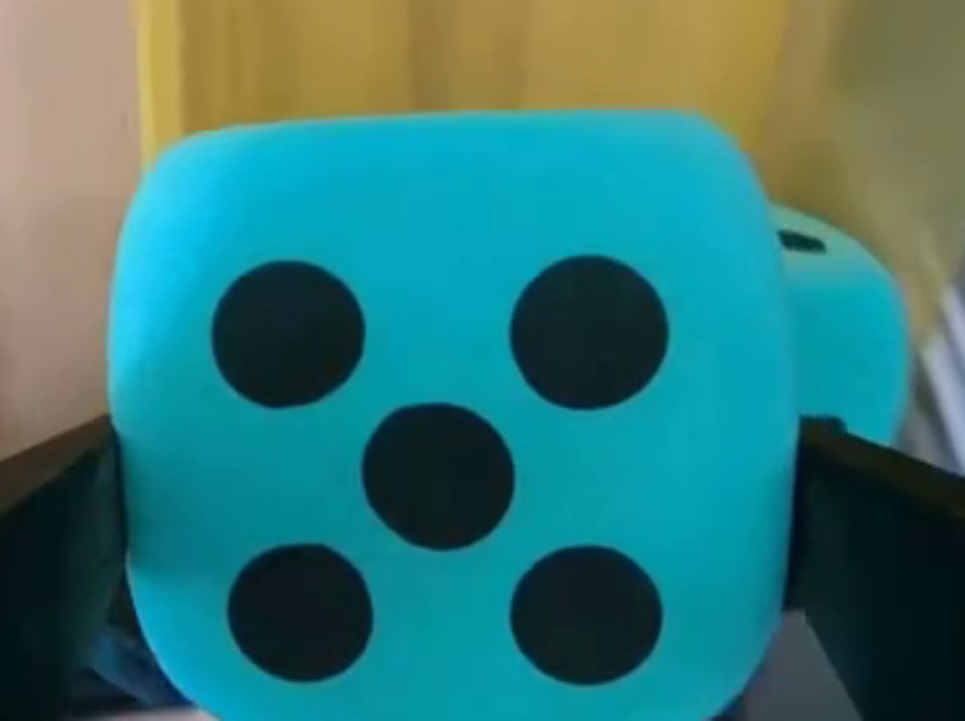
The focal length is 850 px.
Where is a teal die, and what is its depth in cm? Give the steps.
Position in the image: (145, 419)
Opposite edges: (118, 434), (796, 434)
Size in pixels = 796 - 118 = 678 px
True size ≈ 7.7 cm
Depth = focal length · true size / size in pixels = 850 · 7.7 / 678 = 9.7 cm
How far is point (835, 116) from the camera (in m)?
0.227
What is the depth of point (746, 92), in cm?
24.1
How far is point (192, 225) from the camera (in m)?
0.093
